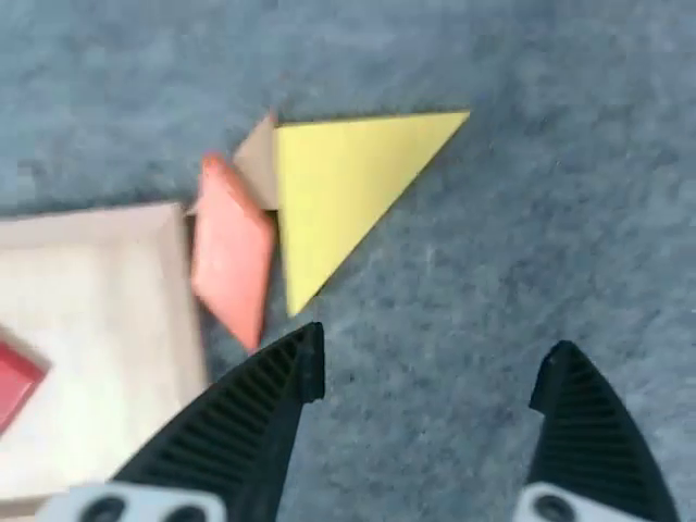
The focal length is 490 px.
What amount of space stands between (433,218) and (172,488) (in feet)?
0.467

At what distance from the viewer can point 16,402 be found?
7.49 inches

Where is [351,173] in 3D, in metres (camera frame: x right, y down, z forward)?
(0.003, -0.031, 0.185)

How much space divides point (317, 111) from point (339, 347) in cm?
9.4

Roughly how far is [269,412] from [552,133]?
15.7cm

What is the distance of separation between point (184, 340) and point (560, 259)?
0.153 meters

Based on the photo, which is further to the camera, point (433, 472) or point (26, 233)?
point (433, 472)

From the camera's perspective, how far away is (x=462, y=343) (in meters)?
0.203

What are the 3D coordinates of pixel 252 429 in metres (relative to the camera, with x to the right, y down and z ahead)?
(-0.017, 0.032, 0.093)

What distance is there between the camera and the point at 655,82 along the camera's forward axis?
0.629ft

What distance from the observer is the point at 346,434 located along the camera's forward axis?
0.678ft

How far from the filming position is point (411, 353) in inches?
8.00

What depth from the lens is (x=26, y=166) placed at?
18.8 cm

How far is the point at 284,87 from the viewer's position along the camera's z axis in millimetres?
187

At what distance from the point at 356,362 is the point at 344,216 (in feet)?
0.200

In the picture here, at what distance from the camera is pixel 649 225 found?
0.656 feet

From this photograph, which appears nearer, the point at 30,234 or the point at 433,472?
the point at 30,234

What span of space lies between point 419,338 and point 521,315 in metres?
0.043

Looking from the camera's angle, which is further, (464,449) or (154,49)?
(464,449)

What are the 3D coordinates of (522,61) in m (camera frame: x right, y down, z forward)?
(0.068, -0.074, 0.189)

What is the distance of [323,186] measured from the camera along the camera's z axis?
0.607 feet
